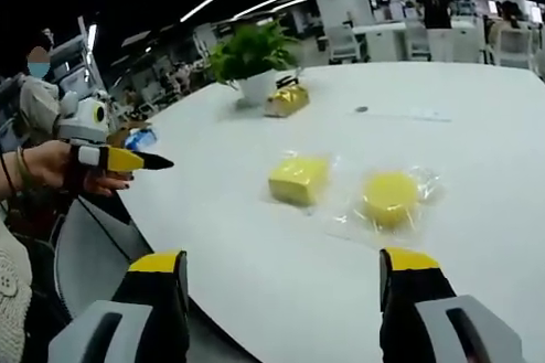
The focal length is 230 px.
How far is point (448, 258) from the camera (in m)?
0.208
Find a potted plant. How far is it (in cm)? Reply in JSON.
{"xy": [248, 60], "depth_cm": 73.3}
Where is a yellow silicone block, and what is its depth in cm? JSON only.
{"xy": [297, 182], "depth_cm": 37.0}
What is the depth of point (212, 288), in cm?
27.9
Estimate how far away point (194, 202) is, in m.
0.479
